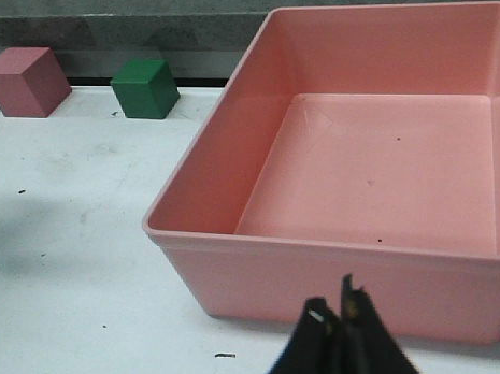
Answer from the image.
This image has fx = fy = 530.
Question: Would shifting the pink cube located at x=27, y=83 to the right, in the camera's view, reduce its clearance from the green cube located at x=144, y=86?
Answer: yes

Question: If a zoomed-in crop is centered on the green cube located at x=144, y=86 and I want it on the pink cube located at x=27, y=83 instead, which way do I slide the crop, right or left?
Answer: left

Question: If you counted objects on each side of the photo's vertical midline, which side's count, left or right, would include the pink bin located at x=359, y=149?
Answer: right

